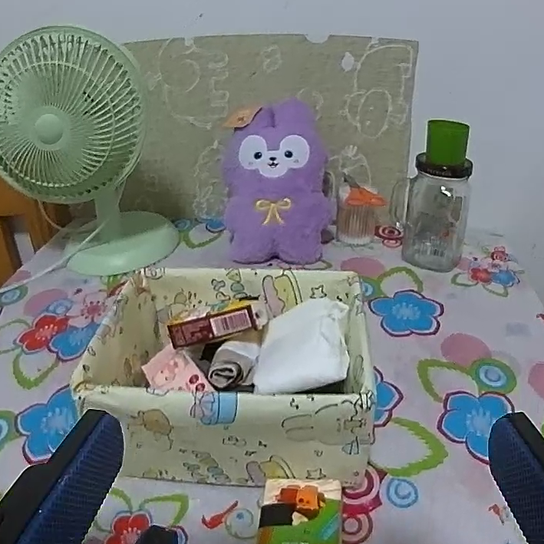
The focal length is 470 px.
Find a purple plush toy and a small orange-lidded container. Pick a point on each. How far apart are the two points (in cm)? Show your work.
Purple plush toy: pixel (275, 189), depth ≈ 58.5 cm
Small orange-lidded container: pixel (359, 215), depth ≈ 63.8 cm
Offset in the image plane ≈ 11.5 cm
Depth offset = 63.8 - 58.5 = 5.3 cm
Straight-line distance = √(offset in the image plane² + depth offset²) = √(11.5² + 5.3²) = 12.7 cm
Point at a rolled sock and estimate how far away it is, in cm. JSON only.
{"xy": [232, 362], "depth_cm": 33.3}
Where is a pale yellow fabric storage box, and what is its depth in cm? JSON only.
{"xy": [232, 435], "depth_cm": 28.7}
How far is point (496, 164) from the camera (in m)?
0.66
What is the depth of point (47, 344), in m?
0.46
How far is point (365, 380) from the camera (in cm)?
28.8
